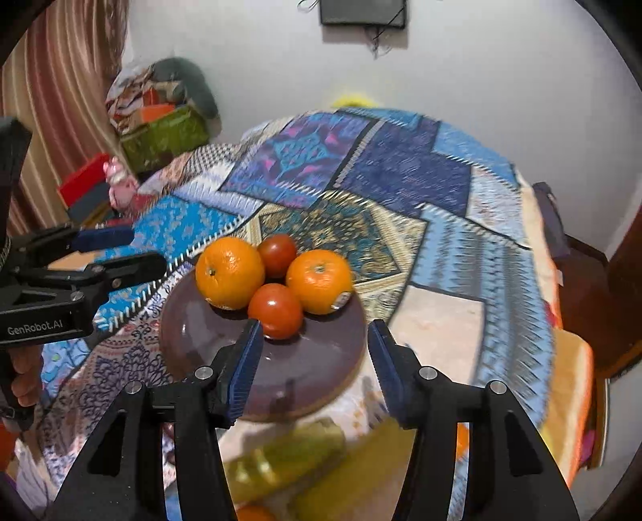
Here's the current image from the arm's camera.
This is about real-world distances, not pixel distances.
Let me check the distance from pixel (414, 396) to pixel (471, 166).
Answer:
Straight line: 17.5 inches.
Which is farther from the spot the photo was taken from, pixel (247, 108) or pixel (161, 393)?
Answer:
It's pixel (247, 108).
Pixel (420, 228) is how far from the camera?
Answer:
Depth: 12.2 inches.
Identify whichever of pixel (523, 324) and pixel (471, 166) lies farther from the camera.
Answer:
I'd go with pixel (471, 166).
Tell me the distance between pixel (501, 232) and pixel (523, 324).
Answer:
They're about 6.9 inches apart.
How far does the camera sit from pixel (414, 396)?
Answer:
Maybe 2.5 inches.
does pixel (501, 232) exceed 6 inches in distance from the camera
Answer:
yes
